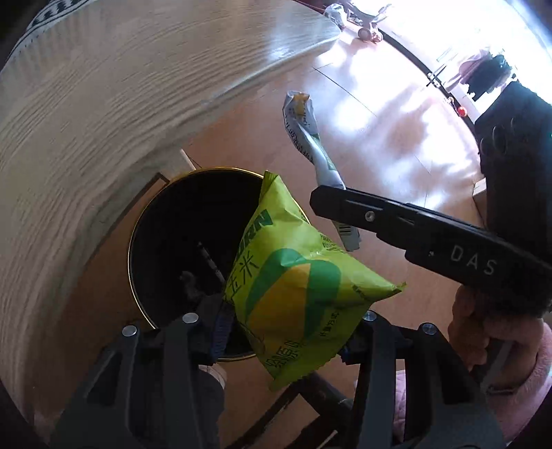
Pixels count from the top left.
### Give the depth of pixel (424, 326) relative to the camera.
6 centimeters.

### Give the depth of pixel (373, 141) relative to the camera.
91 centimeters.

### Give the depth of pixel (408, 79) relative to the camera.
145 centimeters.

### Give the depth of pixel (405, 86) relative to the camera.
133 centimeters.

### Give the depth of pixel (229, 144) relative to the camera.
67 centimeters.

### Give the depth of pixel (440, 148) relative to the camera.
120 centimeters.

